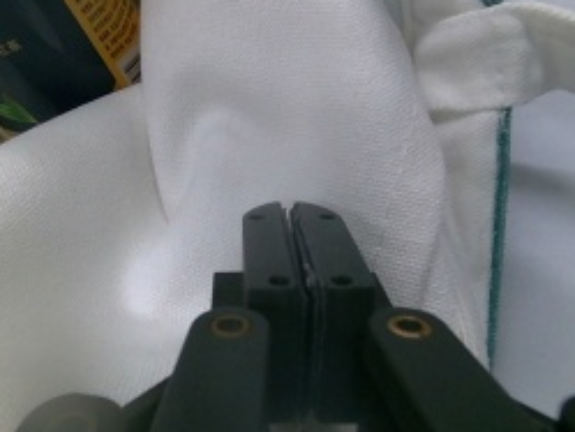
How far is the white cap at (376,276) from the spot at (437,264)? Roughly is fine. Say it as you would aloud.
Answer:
White cap not found
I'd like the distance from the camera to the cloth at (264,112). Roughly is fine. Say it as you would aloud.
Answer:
One hundred eight millimetres
